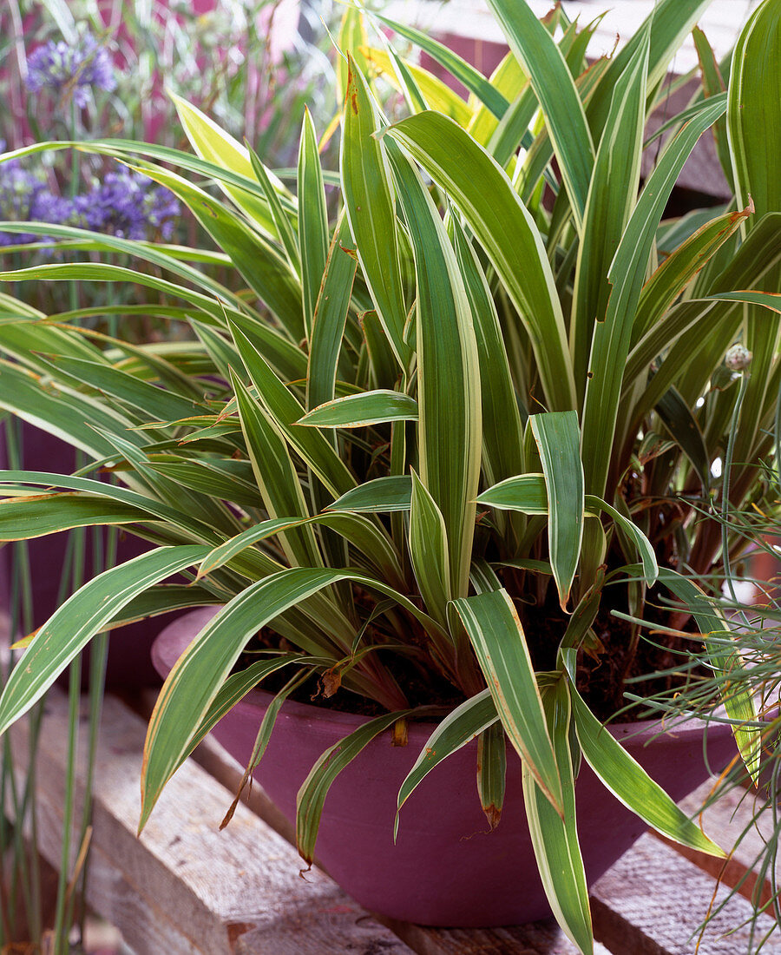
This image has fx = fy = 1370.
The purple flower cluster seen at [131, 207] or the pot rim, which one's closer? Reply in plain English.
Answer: The closer one is the pot rim.
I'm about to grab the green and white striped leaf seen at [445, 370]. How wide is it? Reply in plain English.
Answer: Around 0.038 m, I'd say.
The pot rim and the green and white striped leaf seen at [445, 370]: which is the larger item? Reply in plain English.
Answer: The pot rim is the bigger object.
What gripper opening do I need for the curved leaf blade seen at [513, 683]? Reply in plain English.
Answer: It's about 0.027 m across.
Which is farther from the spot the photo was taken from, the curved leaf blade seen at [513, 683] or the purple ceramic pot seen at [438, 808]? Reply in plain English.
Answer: The farther one is the purple ceramic pot.
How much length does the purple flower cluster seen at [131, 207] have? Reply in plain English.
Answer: Roughly 0.095 m.
